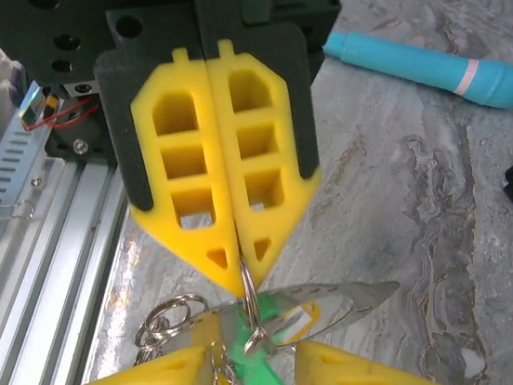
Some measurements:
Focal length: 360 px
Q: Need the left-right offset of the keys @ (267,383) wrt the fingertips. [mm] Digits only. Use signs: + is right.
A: 11
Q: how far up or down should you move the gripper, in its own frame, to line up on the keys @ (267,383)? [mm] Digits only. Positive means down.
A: 137
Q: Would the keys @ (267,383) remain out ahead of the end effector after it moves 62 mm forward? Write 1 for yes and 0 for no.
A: 1
